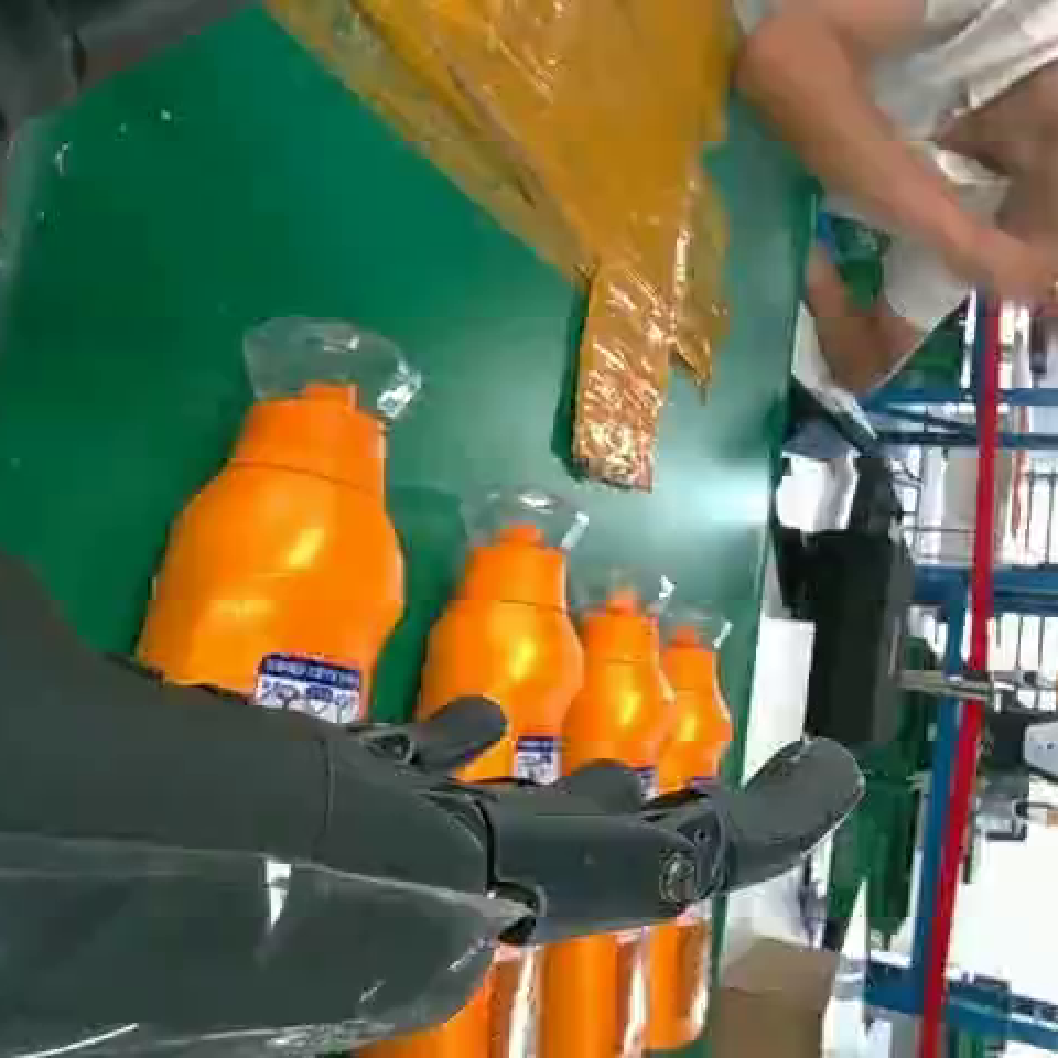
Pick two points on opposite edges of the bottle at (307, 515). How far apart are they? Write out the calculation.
True size: about 6.7 cm
Edge pixels: (203, 487), (395, 539)
Apparent size = sqrt((395 - 203)^2 + (539 - 487)^2) = 199 px
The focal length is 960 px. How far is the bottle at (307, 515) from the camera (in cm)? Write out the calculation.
Depth = focal length * true size / apparent size = 960 * 6.7 / 199 = 32.3 cm
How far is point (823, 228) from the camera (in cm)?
114.8
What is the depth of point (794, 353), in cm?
108.7
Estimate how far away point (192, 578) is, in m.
0.31
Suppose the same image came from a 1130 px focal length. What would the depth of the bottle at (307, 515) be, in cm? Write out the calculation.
Depth = focal length * true size / apparent size = 1130 * 6.7 / 199 = 38.0 cm
